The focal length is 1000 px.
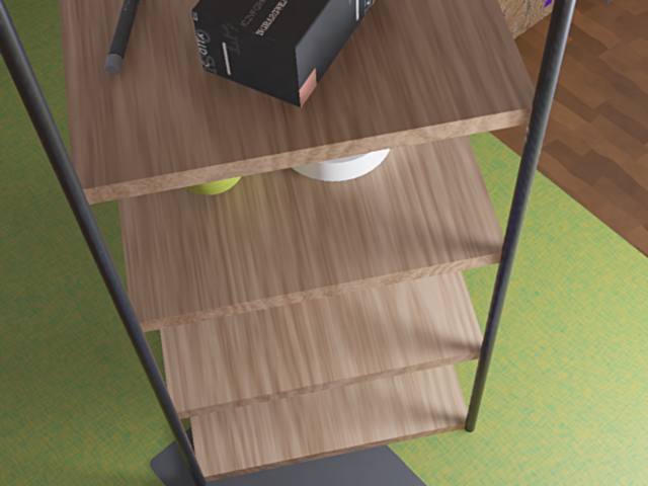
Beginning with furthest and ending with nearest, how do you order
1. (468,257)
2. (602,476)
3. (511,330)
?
1. (511,330)
2. (602,476)
3. (468,257)

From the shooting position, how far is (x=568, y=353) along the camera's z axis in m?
1.137

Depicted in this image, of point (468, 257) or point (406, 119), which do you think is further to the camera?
point (468, 257)

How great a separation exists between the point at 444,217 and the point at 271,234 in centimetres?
14.0

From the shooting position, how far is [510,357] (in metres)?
1.137

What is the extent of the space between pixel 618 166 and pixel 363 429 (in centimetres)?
114.2

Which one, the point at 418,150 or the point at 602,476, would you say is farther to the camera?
the point at 602,476

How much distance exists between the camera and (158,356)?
3.790 feet

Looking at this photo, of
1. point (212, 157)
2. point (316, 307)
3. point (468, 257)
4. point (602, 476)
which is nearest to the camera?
point (212, 157)

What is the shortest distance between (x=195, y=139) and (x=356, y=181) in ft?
0.729

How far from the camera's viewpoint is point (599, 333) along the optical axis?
1149 millimetres

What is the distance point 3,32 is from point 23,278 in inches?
30.46

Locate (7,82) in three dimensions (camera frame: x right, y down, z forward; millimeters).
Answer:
(-442, -224, 1392)

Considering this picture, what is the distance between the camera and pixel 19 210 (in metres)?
1.274

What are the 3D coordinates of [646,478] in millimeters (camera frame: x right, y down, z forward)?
(342, 249, 1056)

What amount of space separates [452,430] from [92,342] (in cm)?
42.8

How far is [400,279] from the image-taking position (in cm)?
78.6

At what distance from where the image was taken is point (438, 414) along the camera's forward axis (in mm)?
1085

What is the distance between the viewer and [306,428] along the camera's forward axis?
3.551 feet

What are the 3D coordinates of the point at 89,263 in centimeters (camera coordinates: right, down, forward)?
(-28.9, 2.6, 122.7)

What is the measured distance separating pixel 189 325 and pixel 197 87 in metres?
0.357

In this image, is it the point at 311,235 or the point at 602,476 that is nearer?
the point at 311,235

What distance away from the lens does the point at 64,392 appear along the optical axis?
3.727ft
